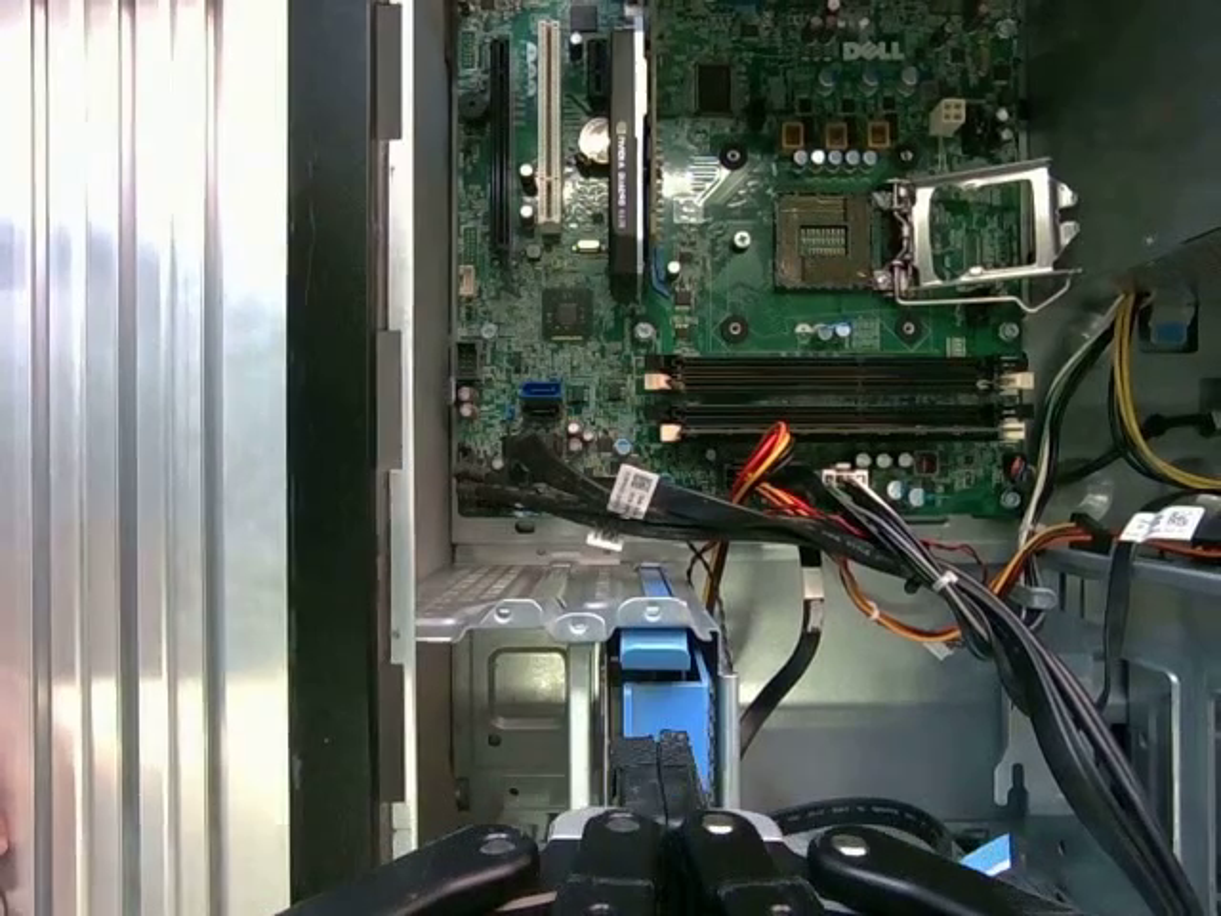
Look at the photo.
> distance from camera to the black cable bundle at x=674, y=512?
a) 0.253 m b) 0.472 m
a
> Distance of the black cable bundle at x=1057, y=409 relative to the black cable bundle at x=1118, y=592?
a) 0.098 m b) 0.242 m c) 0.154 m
a
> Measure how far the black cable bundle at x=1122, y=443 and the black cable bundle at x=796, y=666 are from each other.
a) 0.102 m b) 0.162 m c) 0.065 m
b
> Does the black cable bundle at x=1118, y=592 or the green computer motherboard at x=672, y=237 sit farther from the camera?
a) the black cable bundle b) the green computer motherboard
b
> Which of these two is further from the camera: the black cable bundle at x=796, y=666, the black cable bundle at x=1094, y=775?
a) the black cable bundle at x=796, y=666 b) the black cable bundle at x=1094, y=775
a
